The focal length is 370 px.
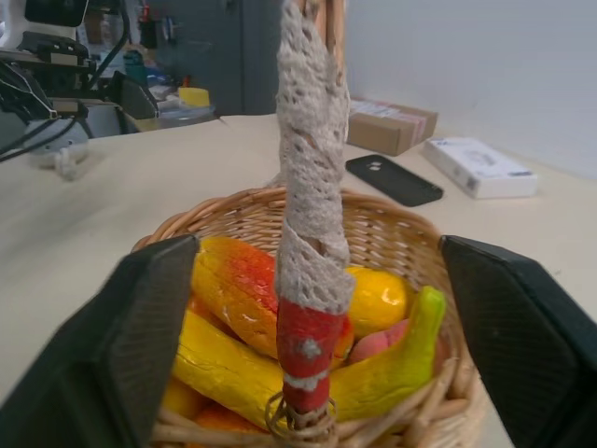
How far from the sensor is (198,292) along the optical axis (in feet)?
0.702

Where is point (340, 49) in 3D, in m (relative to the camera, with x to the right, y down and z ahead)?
(0.010, -0.039, 0.082)

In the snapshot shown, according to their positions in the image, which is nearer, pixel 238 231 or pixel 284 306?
pixel 284 306

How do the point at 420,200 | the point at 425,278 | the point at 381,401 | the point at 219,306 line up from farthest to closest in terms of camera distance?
the point at 420,200 → the point at 425,278 → the point at 219,306 → the point at 381,401

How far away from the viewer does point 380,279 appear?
26.0 cm

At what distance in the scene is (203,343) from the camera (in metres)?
0.184

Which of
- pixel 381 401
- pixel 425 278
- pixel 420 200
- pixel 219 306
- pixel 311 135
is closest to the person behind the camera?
pixel 311 135

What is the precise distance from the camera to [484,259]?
7.9 centimetres

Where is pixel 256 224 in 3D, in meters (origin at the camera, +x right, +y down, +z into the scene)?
(-0.028, 0.001, 0.277)

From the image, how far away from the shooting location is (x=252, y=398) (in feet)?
0.534

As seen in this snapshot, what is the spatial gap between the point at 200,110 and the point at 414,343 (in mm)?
1253

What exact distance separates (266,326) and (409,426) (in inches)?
3.37

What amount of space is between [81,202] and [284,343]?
468 millimetres

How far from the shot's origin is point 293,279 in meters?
0.086

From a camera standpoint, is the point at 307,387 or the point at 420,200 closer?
the point at 307,387

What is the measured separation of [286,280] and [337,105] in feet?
0.137

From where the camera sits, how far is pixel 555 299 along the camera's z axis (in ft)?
0.207

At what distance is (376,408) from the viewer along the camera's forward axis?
0.145 m

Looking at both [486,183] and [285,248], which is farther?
[486,183]

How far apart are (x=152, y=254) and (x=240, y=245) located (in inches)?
6.01

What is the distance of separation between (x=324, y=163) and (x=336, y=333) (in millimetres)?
41

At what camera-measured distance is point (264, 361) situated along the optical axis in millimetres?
180

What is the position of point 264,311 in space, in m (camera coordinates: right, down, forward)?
(-0.016, 0.046, 0.191)
